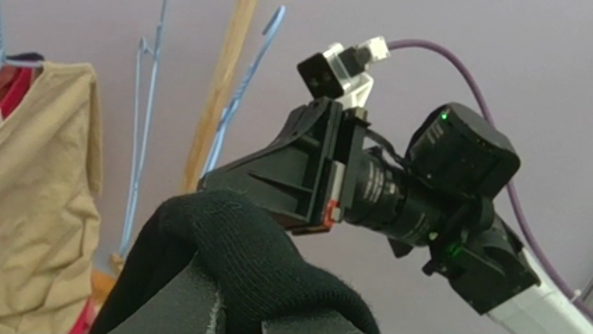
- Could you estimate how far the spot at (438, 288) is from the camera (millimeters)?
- Roughly 931 mm from the viewpoint.
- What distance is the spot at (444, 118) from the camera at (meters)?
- Close to 0.473 m.
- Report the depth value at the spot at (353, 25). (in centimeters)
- 73.8 cm, roughly.
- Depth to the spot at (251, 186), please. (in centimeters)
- Somewhere near 43.4 cm.
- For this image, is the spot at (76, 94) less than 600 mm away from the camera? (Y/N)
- N.
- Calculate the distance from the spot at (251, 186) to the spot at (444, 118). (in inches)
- Approximately 6.3 in.
